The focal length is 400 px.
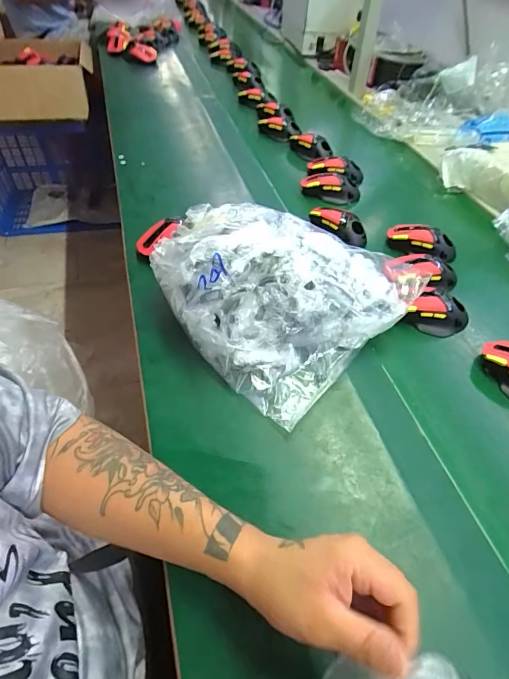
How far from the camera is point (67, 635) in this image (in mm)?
311

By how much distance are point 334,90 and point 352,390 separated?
1.057 meters

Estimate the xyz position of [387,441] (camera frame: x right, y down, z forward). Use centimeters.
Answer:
(15.0, 11.6, 44.2)

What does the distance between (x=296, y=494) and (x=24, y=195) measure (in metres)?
2.014

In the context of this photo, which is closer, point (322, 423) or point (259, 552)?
point (259, 552)

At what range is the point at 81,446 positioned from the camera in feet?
1.191

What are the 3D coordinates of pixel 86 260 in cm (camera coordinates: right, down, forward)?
(-71.9, -33.9, 172.8)

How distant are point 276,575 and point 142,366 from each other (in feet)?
1.010

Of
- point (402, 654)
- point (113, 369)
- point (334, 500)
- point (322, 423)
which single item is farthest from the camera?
point (113, 369)

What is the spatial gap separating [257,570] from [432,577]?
6.79 inches

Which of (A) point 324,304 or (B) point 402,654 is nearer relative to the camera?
(B) point 402,654

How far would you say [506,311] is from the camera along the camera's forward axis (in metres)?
0.687

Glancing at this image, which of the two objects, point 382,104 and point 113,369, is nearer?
point 382,104

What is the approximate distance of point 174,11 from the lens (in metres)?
1.472

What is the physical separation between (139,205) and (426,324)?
538 mm

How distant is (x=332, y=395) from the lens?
47.9cm

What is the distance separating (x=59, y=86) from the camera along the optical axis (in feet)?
4.469

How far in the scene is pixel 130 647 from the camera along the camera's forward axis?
0.377m

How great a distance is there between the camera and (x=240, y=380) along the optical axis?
486 mm

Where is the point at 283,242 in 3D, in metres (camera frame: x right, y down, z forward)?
(0.038, -0.125, 0.511)

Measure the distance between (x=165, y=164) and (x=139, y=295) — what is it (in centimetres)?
62.0

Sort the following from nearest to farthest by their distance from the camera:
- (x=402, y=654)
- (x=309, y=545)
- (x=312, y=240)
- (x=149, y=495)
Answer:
(x=402, y=654) → (x=309, y=545) → (x=149, y=495) → (x=312, y=240)

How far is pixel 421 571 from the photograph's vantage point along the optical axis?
0.355 meters
